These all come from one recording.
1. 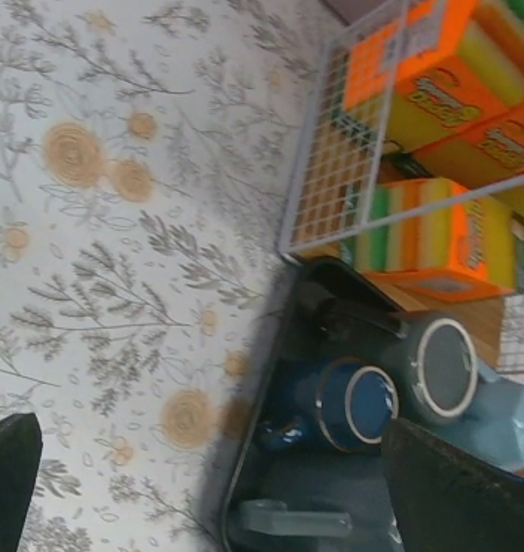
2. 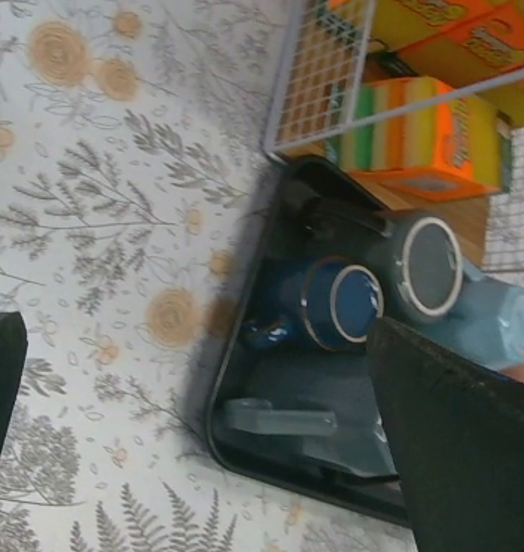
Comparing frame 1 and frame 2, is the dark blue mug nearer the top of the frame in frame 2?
yes
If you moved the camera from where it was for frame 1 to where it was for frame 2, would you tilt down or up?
down
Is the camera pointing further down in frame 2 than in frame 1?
yes
